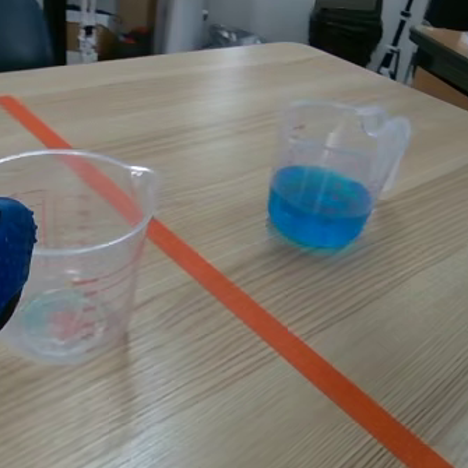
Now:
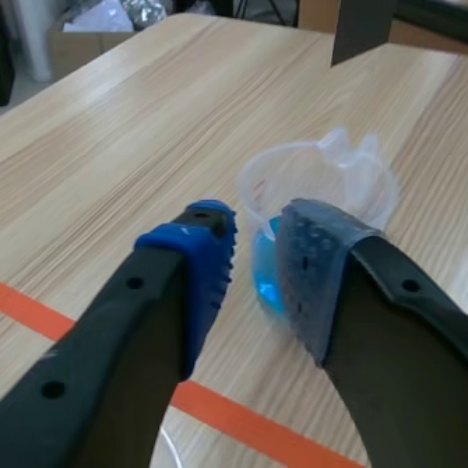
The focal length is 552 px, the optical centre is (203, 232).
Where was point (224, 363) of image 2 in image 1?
[218, 245]
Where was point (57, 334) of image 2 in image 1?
[100, 188]
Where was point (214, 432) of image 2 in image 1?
[188, 278]
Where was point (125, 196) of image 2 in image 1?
[193, 132]
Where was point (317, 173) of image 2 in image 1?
[349, 133]
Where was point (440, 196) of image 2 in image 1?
[458, 214]
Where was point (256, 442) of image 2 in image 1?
[219, 294]
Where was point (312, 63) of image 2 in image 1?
[394, 104]
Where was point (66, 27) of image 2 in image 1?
hidden
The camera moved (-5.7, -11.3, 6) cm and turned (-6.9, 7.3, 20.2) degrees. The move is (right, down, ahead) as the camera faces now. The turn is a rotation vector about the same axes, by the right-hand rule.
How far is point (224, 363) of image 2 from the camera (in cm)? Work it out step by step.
Same point in image 1: (218, 245)
Lens distortion: small
With the camera's turn undone = (218, 245) rotated by (6.9, -7.3, -20.2) degrees = (141, 186)
Shift in y = 186 - 363 = -177 px
Pixels from centre = 186 - 232 = -46 px
Depth = (focal length * move down - pixels from centre * move ahead) / shift = (552 * (-11.3) - (-46) * 6) / (-177) = (-6237.6 - (-276)) / (-177) = -5961.6 / (-177) = 33.7 cm
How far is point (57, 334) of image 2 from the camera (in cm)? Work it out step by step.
Same point in image 1: (100, 188)
Lens distortion: small
With the camera's turn undone = (100, 188) rotated by (6.9, -7.3, -20.2) degrees = (3, 172)
Shift in y = 172 - 334 = -162 px
Pixels from centre = 172 - 232 = -60 px
Depth = (focal length * move down - pixels from centre * move ahead) / shift = (552 * (-11.3) - (-60) * 6) / (-162) = (-6237.6 - (-360)) / (-162) = -5877.6 / (-162) = 36.3 cm
